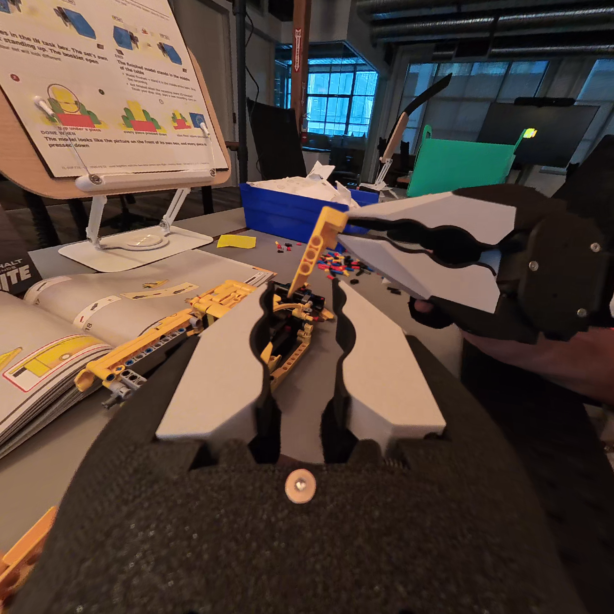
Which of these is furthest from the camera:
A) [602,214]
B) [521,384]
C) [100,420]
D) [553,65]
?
[553,65]

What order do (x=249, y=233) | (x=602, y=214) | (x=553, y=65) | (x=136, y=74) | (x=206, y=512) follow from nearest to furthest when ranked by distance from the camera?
(x=206, y=512) < (x=136, y=74) < (x=249, y=233) < (x=602, y=214) < (x=553, y=65)

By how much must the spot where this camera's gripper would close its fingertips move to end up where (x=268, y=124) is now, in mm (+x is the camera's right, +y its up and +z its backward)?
(-199, 927, -1179)

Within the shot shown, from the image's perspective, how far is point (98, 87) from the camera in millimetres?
344

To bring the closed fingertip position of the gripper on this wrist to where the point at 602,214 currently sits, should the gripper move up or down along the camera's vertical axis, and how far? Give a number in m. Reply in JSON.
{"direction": "up", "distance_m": 0.290}

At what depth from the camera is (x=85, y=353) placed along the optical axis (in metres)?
0.214

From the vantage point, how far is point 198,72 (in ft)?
1.534

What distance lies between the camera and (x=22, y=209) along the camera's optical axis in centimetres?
277.2

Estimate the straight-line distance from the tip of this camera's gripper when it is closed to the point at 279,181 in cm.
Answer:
58.8

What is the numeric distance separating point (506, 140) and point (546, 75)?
1384 mm

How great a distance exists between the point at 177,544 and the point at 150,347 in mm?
206

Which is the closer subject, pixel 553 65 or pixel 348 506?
pixel 348 506

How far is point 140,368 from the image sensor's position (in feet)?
0.676

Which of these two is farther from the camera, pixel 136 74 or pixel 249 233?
pixel 249 233

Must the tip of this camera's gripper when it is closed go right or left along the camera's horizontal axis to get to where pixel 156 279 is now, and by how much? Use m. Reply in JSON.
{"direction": "left", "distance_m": 0.230}

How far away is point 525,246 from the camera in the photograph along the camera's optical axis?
0.152 m

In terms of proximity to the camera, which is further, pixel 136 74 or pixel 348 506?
pixel 136 74

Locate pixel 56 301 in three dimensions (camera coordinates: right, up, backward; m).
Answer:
(-0.282, 0.007, -0.290)

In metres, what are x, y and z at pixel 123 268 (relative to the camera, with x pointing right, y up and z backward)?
(-0.295, 0.062, -0.414)

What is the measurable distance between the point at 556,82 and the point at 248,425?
765.0 cm

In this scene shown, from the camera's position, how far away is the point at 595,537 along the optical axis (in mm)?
148

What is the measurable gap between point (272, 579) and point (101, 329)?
30.1 cm

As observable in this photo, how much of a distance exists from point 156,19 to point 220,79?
4953 millimetres

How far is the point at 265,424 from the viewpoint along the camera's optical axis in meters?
0.076

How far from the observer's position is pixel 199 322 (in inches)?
9.81

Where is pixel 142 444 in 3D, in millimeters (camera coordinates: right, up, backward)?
(-38, -32, -60)

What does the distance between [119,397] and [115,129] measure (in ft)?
1.241
